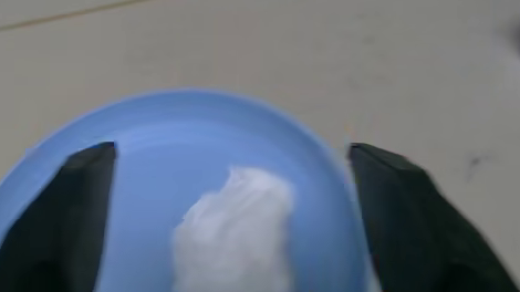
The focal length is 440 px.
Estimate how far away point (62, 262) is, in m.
0.082
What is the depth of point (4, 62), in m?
0.382
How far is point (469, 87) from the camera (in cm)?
28.8
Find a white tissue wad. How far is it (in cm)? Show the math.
Location: (232, 273)
Edge pixels: (173, 248), (287, 248)
Size in the image = 287 − 173 = 114 px
Physical size ≈ 5.8 cm
Depth = focal length × physical size / size in the image = 440 × 5.8 / 114 = 22.4 cm
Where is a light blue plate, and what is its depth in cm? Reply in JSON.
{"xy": [182, 138], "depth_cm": 27.7}
